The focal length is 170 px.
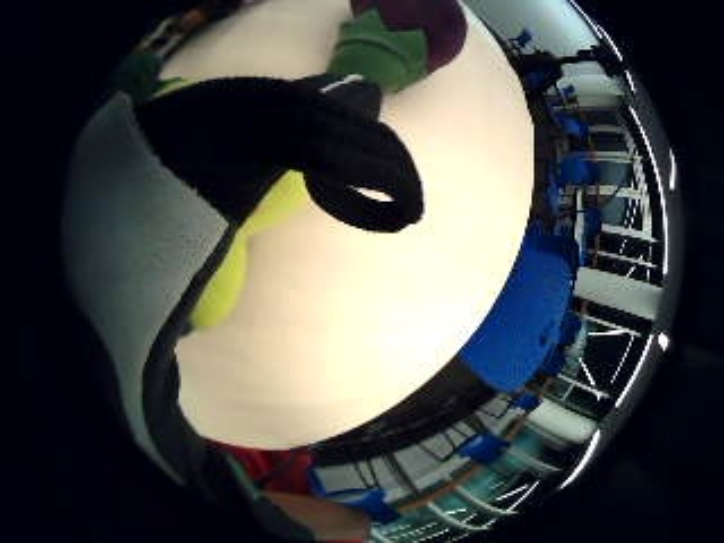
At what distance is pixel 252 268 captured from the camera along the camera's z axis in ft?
0.304

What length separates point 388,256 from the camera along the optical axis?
0.125 meters

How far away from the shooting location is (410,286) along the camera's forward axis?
0.140 m
